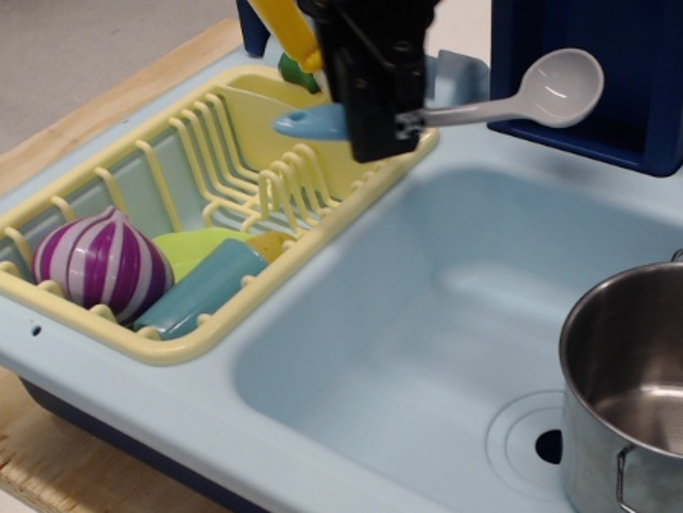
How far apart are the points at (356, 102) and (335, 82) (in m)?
0.05
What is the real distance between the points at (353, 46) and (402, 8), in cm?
3.5
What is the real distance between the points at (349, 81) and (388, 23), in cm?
2.5
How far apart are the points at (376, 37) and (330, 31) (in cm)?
5.4
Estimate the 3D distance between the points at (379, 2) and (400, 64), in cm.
3.5
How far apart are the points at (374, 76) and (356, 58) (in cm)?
0.8
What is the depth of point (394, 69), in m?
0.29
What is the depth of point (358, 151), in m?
0.34
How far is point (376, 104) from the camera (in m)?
0.32
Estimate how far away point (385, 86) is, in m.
0.31
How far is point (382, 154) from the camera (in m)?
0.35
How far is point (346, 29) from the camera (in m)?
0.34
